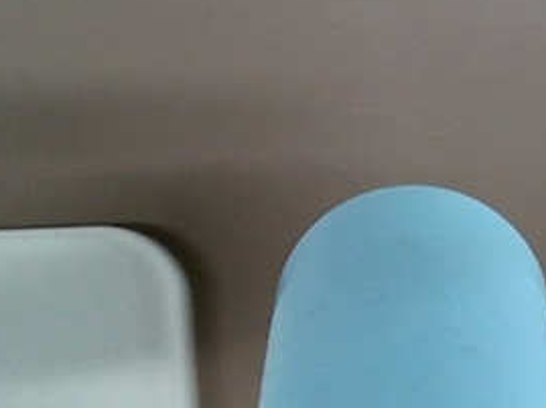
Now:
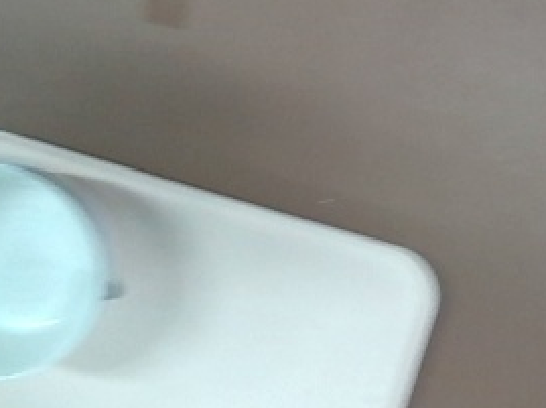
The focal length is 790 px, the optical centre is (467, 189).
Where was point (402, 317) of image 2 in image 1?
[149, 316]
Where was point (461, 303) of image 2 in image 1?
[224, 271]
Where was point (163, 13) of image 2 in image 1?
out of view
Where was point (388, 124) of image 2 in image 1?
[21, 59]
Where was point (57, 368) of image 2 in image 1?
out of view
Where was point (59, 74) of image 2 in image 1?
out of view
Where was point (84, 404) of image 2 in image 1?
out of view
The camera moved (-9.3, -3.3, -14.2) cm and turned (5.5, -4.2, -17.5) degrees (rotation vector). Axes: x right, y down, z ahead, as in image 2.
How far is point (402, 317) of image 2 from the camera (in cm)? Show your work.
In image 1: (149, 316)
Lens distortion: small
With the camera's turn undone = (149, 316) rotated by (-5.5, 4.2, 17.5) degrees = (176, 297)
Shift in x = 176 - 402 = -226 px
Pixels from centre = 176 - 467 = -291 px
Depth = (focal length * move right - pixels from centre * move ahead) / shift = (790 * (-9.3) - (-291) * (-14.2)) / (-226) = (-7347 - 4132.2) / (-226) = -11479.2 / (-226) = 50.8 cm
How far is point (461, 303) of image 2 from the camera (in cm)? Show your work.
In image 1: (224, 271)
Lens distortion: small
With the camera's turn undone = (224, 271) rotated by (-5.5, 4.2, 17.5) degrees = (259, 277)
Shift in x = 259 - 461 = -202 px
Pixels from centre = 259 - 467 = -208 px
Depth = (focal length * move right - pixels from centre * move ahead) / shift = (790 * (-9.3) - (-208) * (-14.2)) / (-202) = (-7347 - 2953.6) / (-202) = -10300.6 / (-202) = 51.0 cm
